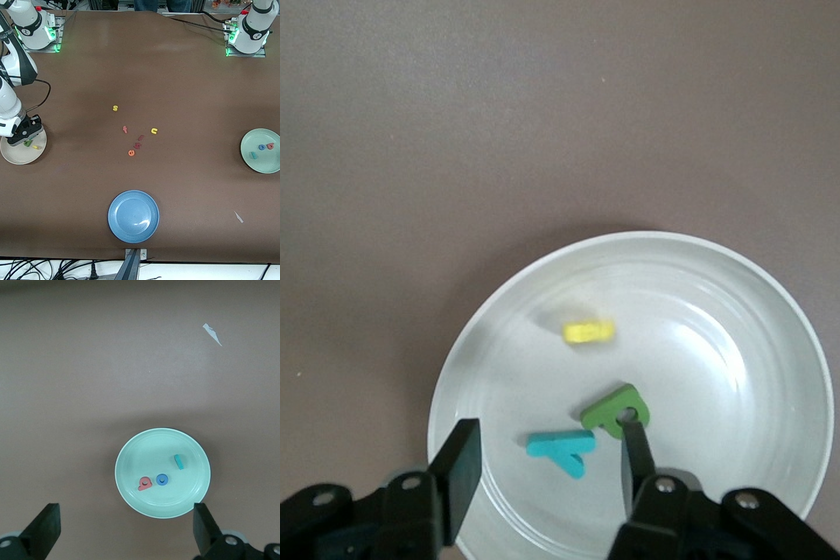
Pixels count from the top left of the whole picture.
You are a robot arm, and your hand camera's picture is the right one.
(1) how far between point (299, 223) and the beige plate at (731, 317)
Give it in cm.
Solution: 21.4cm
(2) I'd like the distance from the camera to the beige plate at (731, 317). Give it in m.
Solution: 0.225m
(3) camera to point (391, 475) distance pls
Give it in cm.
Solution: 23.2cm
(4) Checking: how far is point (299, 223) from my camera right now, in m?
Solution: 0.216m
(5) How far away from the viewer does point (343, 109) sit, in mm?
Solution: 212mm
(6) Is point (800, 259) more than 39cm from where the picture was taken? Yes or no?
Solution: no
